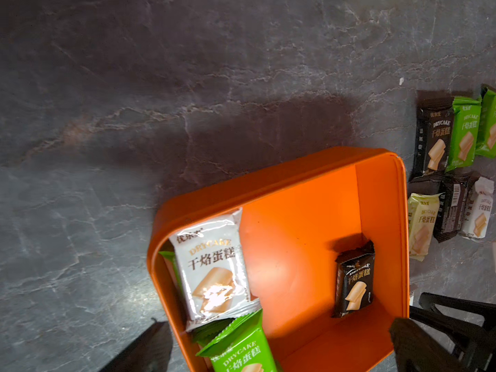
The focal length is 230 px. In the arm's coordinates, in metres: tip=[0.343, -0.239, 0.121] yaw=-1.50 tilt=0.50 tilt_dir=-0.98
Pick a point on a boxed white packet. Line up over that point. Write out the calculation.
Boxed white packet: pixel (213, 270)
Where the gripper would land: (236, 255)
Error right in the picture ≈ -0.016 m
Error up in the picture ≈ -0.009 m
Picture right, in the arm's axes = (cos(yaw), sin(yaw)) = (cos(-1.50), sin(-1.50)) = (0.071, -0.997)
Picture up, in the arm's axes = (-sin(yaw), cos(yaw)) = (0.997, 0.071)
Move = error right × picture right + error up × picture up = -0.016 × (0.071, -0.997) + (-0.009) × (0.997, 0.071) = (-0.010, 0.015) m
Target = tip + move = (0.343, -0.239) + (-0.010, 0.015) = (0.333, -0.224) m
Distance to move = √((-0.010)² + 0.015²) = 0.018 m
Lined up before moving (within 0.02 m)? 0.018 < 0.02, so yes
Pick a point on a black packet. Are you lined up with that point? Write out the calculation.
Black packet: pixel (355, 281)
Where the gripper would land: (236, 255)
Error right in the picture ≈ 0.123 m
Error up in the picture ≈ -0.059 m
Picture right, in the arm's axes = (cos(yaw), sin(yaw)) = (cos(-1.50), sin(-1.50)) = (0.071, -0.997)
Picture up, in the arm's axes = (-sin(yaw), cos(yaw)) = (0.997, 0.071)
Move = error right × picture right + error up × picture up = 0.123 × (0.071, -0.997) + (-0.059) × (0.997, 0.071) = (-0.050, -0.127) m
Target = tip + move = (0.343, -0.239) + (-0.050, -0.127) = (0.293, -0.366) m
Distance to move = √((-0.050)² + (-0.127)²) = 0.136 m
Lined up (within 0.02 m)? 0.136 ≥ 0.02, so no
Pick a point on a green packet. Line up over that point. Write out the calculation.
Green packet: pixel (243, 364)
Where the gripper would land: (236, 255)
Error right in the picture ≈ 0.002 m
Error up in the picture ≈ -0.088 m
Picture right, in the arm's axes = (cos(yaw), sin(yaw)) = (cos(-1.50), sin(-1.50)) = (0.071, -0.997)
Picture up, in the arm's axes = (-sin(yaw), cos(yaw)) = (0.997, 0.071)
Move = error right × picture right + error up × picture up = 0.002 × (0.071, -0.997) + (-0.088) × (0.997, 0.071) = (-0.088, -0.008) m
Target = tip + move = (0.343, -0.239) + (-0.088, -0.008) = (0.255, -0.247) m
Distance to move = √((-0.088)² + (-0.008)²) = 0.088 m
Lined up before moving (within 0.02 m)? 0.088 ≥ 0.02, so no
